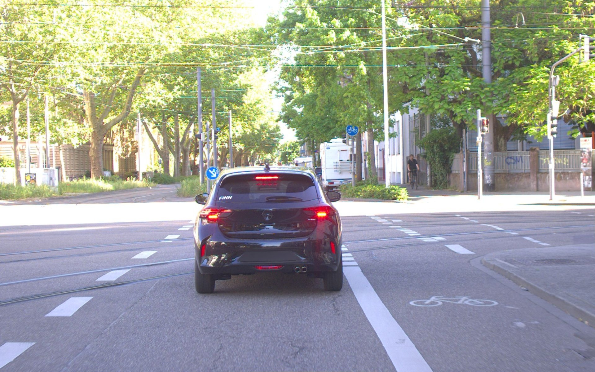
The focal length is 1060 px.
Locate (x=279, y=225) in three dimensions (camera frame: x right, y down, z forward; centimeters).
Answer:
(-17, 46, 1127)

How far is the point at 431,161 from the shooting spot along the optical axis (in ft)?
206

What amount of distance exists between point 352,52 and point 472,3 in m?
5.88

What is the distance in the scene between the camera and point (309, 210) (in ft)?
37.1

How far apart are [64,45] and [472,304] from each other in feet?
163

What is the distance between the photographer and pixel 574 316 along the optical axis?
1048 cm

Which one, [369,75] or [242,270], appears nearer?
[242,270]

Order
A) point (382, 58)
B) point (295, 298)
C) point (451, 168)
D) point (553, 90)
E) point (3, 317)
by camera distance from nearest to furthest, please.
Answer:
point (3, 317) < point (295, 298) < point (553, 90) < point (382, 58) < point (451, 168)

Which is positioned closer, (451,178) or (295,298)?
(295,298)

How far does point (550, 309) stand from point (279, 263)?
2835 mm

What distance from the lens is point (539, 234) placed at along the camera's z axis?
68.6 feet

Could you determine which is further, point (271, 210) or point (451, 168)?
point (451, 168)

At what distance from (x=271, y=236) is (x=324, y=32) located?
35134 millimetres

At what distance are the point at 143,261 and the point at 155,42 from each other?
204ft

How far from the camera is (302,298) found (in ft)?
38.9

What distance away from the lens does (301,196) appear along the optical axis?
1154cm

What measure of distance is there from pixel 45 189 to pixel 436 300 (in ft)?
157

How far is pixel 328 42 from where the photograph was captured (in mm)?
45583

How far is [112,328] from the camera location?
392 inches

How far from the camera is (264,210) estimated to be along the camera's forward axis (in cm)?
1135

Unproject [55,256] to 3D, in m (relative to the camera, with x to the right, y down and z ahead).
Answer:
(-4.10, 1.27, 18.17)

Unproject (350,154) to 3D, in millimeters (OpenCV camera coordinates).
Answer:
(3109, -1544, 59515)

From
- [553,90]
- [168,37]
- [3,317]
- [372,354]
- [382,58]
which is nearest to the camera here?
[372,354]
